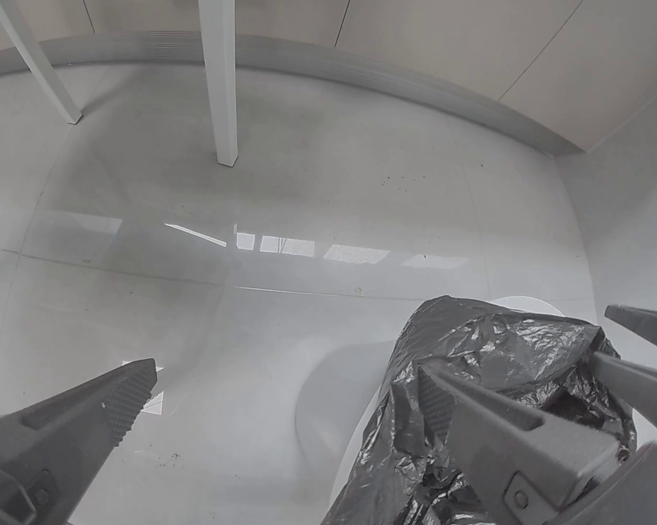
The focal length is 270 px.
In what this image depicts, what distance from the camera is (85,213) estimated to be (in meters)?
0.30

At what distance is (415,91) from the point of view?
544 millimetres

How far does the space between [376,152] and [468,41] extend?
0.27 m

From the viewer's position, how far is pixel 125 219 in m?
0.32

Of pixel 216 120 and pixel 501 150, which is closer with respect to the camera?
pixel 216 120

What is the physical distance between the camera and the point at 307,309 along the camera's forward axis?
1.201 ft

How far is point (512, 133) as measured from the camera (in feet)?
2.16

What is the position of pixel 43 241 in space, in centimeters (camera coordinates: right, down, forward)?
(-42.3, -2.1, 26.4)

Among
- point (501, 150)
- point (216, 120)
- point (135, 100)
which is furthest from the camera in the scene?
point (501, 150)

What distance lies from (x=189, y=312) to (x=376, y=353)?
26.0 centimetres

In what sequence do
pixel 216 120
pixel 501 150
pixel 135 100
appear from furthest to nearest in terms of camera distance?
pixel 501 150 → pixel 135 100 → pixel 216 120

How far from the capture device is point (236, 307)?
337mm

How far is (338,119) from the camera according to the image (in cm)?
48.8

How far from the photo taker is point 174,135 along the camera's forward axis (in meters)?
0.38

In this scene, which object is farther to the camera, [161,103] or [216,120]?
[161,103]

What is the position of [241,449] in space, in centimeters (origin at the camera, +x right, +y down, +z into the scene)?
(-9.8, 23.7, 28.9)

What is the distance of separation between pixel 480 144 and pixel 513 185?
129mm

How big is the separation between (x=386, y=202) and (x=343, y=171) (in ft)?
0.30

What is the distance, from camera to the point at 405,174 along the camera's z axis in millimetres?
493

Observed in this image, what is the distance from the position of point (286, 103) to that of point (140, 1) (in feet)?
1.07

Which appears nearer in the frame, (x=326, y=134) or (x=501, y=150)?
(x=326, y=134)

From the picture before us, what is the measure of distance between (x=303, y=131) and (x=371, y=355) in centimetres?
38.9

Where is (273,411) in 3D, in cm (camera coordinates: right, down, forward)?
(-6.3, 19.0, 31.5)
